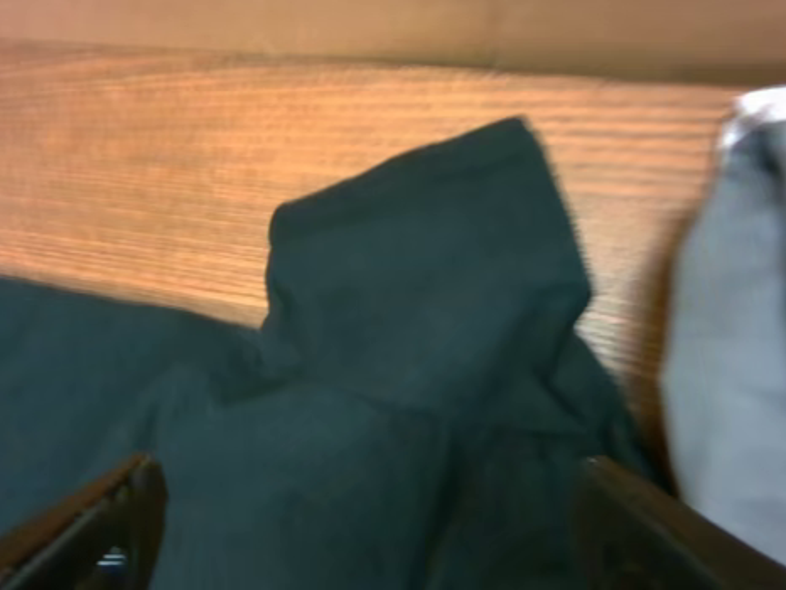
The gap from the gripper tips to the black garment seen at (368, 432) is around 18.2cm.
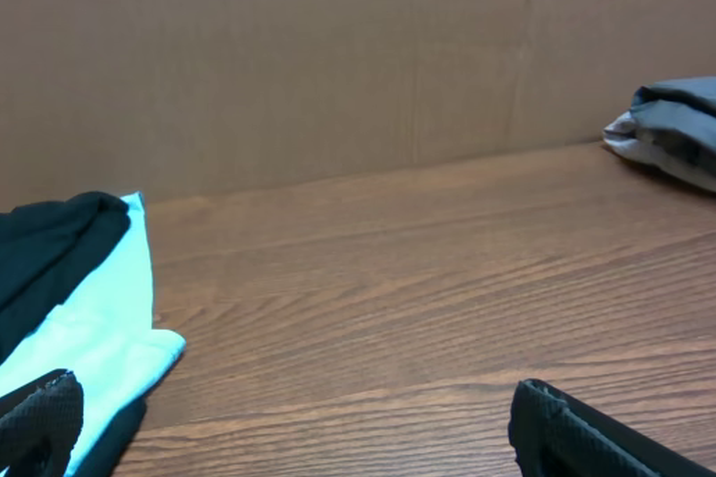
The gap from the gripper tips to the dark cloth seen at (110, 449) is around 23.4cm.
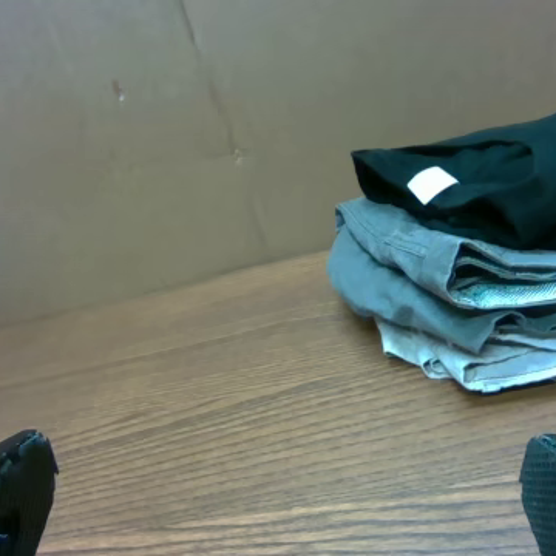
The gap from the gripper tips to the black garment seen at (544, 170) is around 33.4cm.
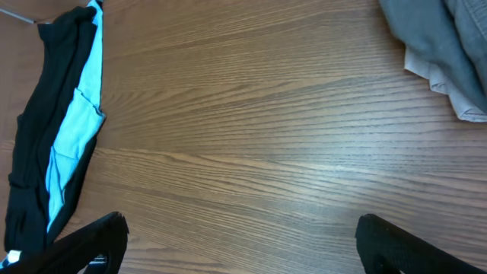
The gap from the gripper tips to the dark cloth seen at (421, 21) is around 27.3cm.
